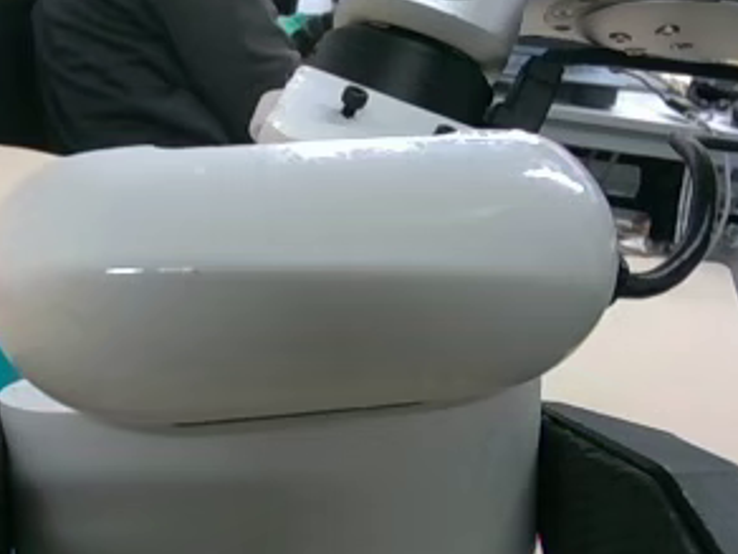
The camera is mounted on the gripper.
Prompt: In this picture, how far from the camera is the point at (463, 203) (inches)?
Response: The point at (463, 203) sits about 3.2 in away.

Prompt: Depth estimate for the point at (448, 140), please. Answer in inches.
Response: Roughly 3.4 in.

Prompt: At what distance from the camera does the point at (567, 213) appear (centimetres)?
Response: Around 8.3 cm.

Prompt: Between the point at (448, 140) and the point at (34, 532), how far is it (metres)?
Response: I'd say 0.049 m.

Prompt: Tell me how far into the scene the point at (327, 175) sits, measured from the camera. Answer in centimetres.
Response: I'd say 8.0 cm.

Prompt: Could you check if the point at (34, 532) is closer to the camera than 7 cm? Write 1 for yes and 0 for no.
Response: 0

